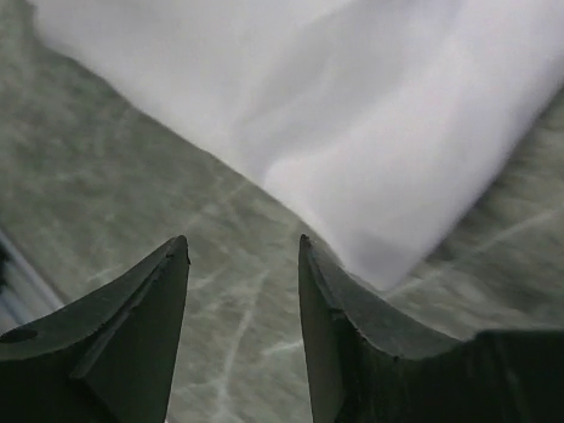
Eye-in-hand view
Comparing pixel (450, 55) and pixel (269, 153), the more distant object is pixel (269, 153).
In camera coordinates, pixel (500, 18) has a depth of 14.2 cm.
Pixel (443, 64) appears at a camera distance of 15.1 cm.
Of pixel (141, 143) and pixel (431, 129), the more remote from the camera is pixel (141, 143).
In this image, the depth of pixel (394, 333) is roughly 7.7 cm.
